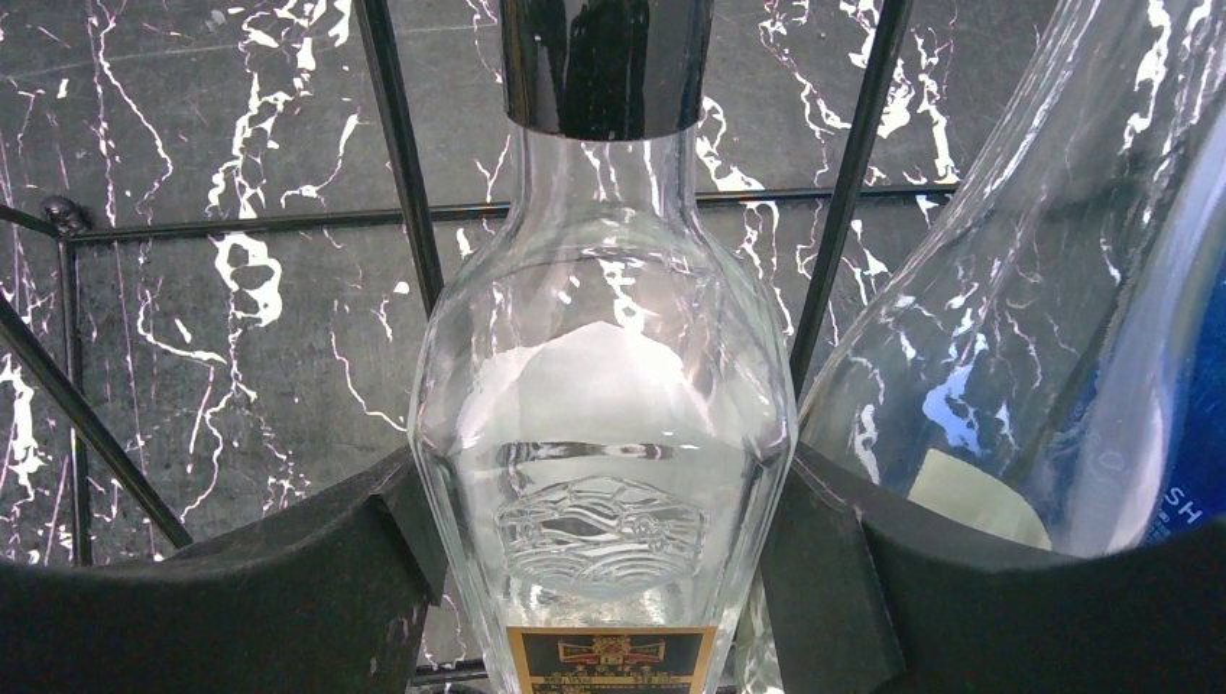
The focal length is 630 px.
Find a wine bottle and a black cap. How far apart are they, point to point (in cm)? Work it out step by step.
Wine bottle: at (602, 412), depth ~ 9.6 cm
Black cap: at (606, 57), depth ~ 8.0 cm
Gap across the image ~ 4.7 cm
Depth gap = 9.6 - 8.0 = 1.6 cm
Total distance = sqrt(gap across the image**2 + depth gap**2) = sqrt(4.7**2 + 1.6**2) = 5.0 cm
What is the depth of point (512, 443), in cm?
9.9
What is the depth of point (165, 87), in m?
0.26
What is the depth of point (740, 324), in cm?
10.4
